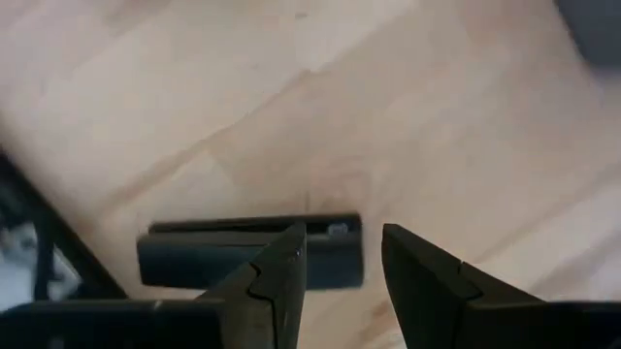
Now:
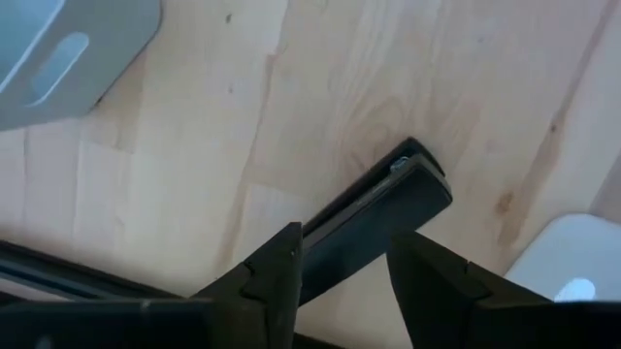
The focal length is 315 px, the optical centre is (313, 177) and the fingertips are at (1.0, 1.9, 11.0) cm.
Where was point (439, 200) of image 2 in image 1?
[356, 277]
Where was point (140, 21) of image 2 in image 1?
out of view
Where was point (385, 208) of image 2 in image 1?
[317, 259]
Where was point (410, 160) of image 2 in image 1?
[350, 231]
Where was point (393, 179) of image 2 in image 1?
[332, 239]
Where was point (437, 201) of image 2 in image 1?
[354, 277]
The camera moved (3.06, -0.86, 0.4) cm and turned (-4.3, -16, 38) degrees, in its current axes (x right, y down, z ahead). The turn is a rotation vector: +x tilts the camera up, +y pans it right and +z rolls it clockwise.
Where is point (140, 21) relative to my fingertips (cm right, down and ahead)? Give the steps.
Match in image 1: out of view, so can't triangulate
Depth ≈ 19.4 cm
Right of the camera ≈ -10.8 cm
Down from the camera ≈ -9.8 cm
Offset = (right, down, depth) - fingertips = (-10.8, -9.8, 19.4) - (1.0, 1.9, 11.0) = (-11.8, -11.7, 8.4) cm
Between the fingers? no
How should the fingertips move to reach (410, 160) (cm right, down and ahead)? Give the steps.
Match in image 1: (350, 231)
Lens distortion: small
Without the rotation = (350, 231) rotated by (4.3, 16, -38) degrees = (458, 145)
Shift in x = 458 - 410 = 48 px
Pixels from centre = 458 - 313 = 145 px
Depth = (focal length · move right - pixels from centre · move ahead) / shift = (315 · 3.06 - 145 · 0.4) / 48 = (963.9 - 58) / 48 = 905.9 / 48 = 18.9 cm
Right of the camera = (x - centre x) · depth / focal length = (410 - 313) · 18.9 / 315 = 5.8 cm
Down from the camera = (y - centre y) · depth / focal length = (160 - 177) · 18.9 / 315 = -1.0 cm
Offset = (right, down, depth) - fingertips = (5.8, -1.0, 18.9) - (1.0, 1.9, 11.0) = (4.8, -2.9, 7.9) cm
Between the fingers? no
